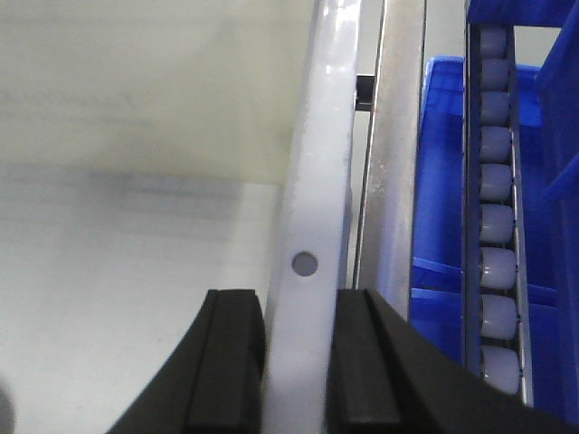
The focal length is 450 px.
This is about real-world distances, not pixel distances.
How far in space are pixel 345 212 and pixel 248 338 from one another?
38mm

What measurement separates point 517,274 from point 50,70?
338mm

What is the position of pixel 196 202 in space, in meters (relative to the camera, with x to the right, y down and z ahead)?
(-0.074, -0.001, 0.364)

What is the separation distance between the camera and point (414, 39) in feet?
1.221

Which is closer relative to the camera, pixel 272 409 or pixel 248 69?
pixel 272 409

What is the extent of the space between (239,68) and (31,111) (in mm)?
166

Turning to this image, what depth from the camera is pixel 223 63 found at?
0.809ft

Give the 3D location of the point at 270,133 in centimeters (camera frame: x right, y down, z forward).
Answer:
(-1.1, -4.7, 30.1)

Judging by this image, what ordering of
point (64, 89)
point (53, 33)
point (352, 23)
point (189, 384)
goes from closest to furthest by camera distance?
point (189, 384) < point (352, 23) < point (53, 33) < point (64, 89)

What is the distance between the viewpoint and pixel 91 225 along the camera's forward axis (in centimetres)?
36.2

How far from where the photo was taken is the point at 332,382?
0.089 metres

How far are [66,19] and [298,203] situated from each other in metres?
0.195

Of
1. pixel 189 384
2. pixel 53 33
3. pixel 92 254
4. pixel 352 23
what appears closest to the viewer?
pixel 189 384

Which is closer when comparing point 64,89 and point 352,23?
point 352,23

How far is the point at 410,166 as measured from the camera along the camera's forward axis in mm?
329

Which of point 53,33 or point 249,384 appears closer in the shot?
point 249,384

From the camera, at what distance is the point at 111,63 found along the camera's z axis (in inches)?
10.16

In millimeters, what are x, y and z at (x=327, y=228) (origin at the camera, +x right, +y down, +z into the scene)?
(9, 6, 103)

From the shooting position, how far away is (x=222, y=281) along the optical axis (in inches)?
13.10

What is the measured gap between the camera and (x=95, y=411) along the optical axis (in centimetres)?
29.9

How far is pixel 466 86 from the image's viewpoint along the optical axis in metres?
0.422

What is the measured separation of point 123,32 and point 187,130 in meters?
0.086

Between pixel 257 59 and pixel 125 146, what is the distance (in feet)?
0.487
